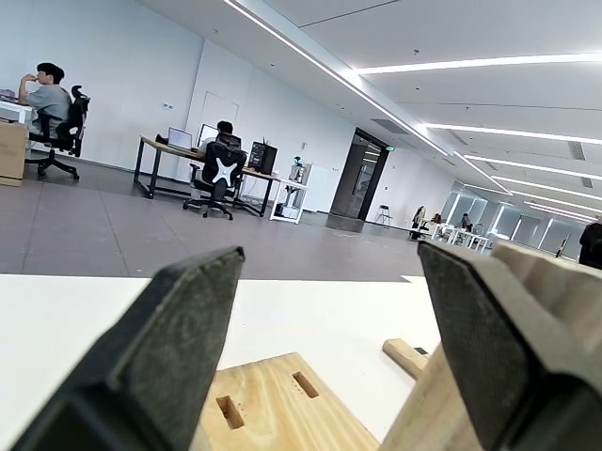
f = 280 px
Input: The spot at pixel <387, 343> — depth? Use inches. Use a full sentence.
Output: The distance between the lens and the spot at pixel <387, 343> is 19.2 inches.
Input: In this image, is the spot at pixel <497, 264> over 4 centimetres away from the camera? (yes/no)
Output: Yes
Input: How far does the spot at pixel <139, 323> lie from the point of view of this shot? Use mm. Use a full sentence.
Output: Seen from the camera, the spot at pixel <139, 323> lies at a depth of 54 millimetres.
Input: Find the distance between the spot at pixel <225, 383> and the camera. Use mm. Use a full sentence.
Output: The camera sees the spot at pixel <225, 383> at a depth of 236 millimetres.
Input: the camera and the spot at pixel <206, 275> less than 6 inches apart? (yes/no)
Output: Yes
